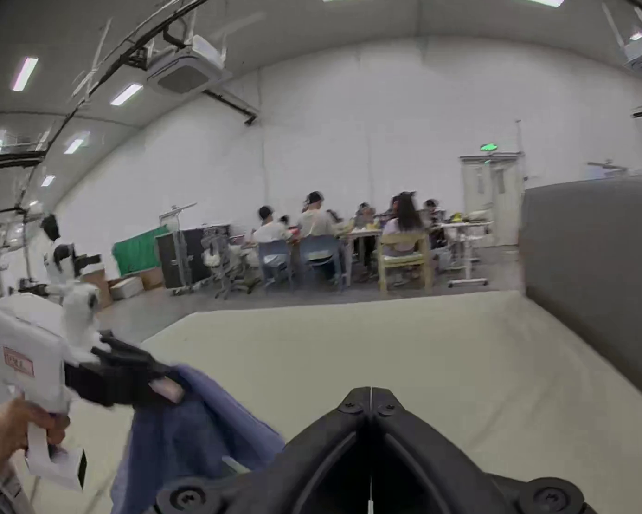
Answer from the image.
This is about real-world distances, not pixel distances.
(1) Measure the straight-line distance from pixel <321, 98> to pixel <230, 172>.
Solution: 9.9 feet
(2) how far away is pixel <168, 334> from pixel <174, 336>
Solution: 0.3 feet
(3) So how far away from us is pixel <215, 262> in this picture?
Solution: 13.1 feet
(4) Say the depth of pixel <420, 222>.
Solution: 8.8 feet
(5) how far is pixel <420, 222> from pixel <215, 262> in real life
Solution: 10.0 feet
